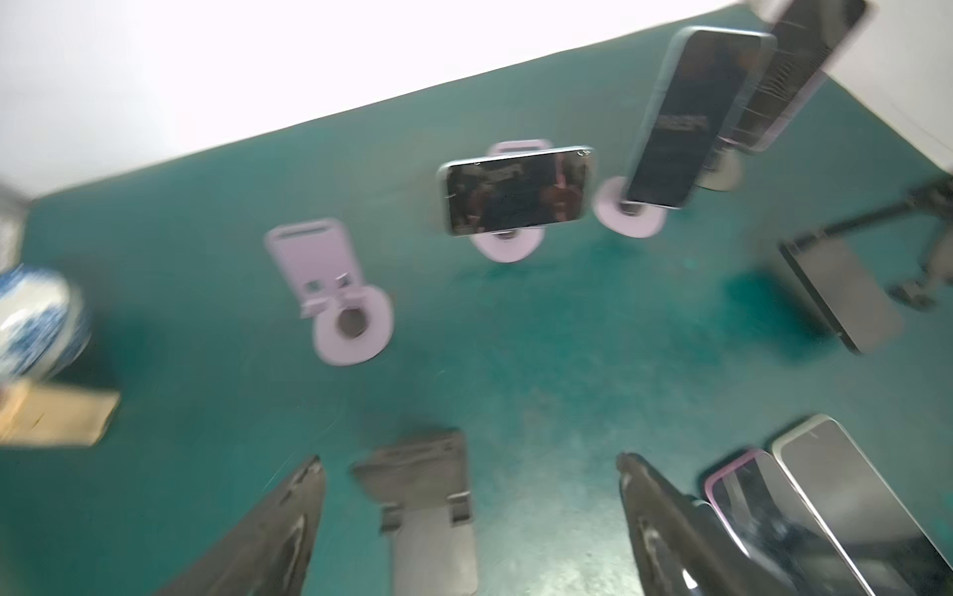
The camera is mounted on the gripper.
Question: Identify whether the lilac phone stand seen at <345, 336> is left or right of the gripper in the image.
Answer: Left

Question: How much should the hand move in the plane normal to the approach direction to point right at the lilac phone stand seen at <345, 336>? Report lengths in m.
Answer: 0.130 meters to the left; 0.118 meters down

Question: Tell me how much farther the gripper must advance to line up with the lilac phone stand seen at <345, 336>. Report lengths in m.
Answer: Roughly 0.237 meters

